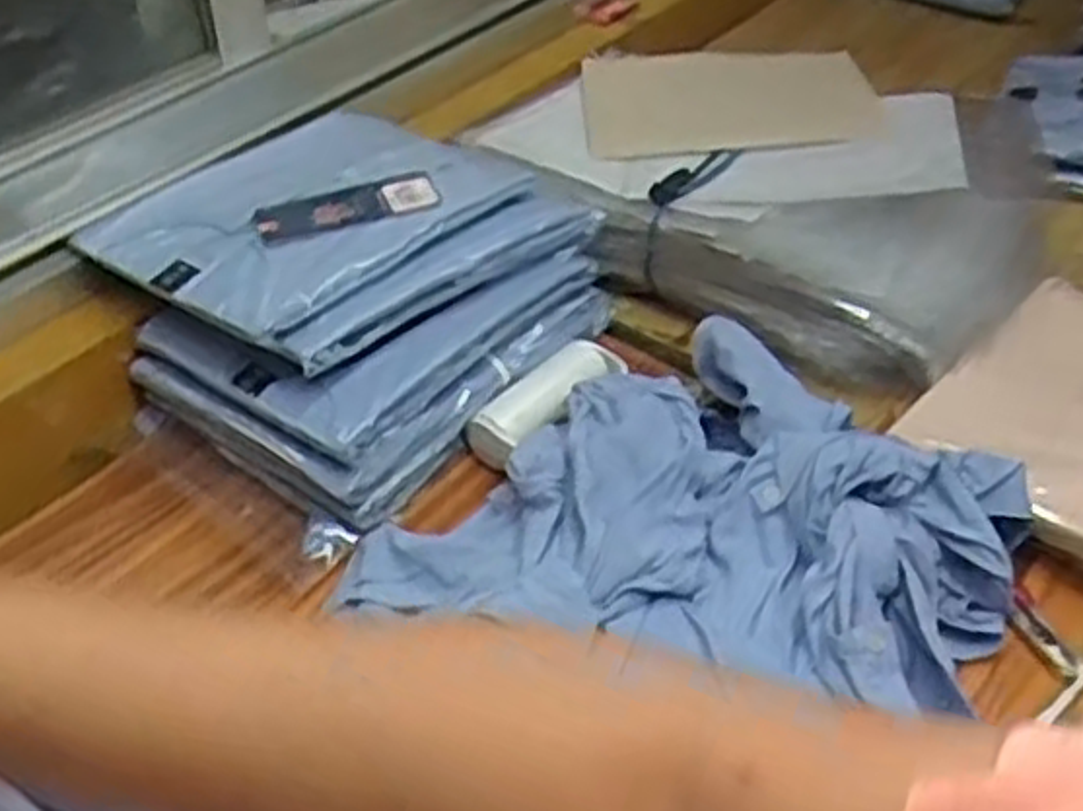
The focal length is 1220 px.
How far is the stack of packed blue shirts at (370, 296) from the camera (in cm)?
84.8
